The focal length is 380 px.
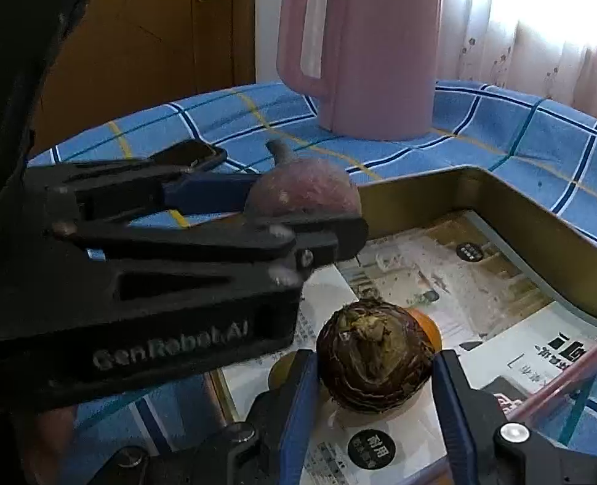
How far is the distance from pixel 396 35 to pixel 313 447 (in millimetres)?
364

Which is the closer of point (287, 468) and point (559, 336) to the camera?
point (287, 468)

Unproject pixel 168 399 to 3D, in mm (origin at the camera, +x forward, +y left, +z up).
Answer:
(154, 62, -69)

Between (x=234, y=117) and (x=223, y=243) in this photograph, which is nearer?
(x=223, y=243)

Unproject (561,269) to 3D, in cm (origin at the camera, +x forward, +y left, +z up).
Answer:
(18.1, -15.2, -1.4)

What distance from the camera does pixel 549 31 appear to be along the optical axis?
2.804 feet

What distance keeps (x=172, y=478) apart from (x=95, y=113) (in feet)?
3.56

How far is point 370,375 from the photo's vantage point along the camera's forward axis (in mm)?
107

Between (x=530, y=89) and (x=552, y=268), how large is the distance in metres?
1.09

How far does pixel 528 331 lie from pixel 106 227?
0.638 ft

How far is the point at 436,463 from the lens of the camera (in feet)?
0.28

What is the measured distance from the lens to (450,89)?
44.0cm

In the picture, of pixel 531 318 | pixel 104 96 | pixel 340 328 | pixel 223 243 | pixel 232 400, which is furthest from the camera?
pixel 104 96

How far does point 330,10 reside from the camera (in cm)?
34.5

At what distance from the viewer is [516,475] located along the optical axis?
55mm

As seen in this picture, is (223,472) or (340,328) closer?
(223,472)

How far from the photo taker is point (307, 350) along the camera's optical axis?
11.5cm

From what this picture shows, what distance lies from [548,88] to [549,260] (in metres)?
1.11

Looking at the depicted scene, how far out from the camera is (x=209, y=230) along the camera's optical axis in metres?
0.10

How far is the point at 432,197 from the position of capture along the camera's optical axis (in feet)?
0.77

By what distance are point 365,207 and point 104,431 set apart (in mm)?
186

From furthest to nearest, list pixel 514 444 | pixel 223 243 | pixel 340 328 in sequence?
pixel 340 328 > pixel 223 243 > pixel 514 444

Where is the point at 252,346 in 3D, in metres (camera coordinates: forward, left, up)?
(0.081, 0.011, -0.023)
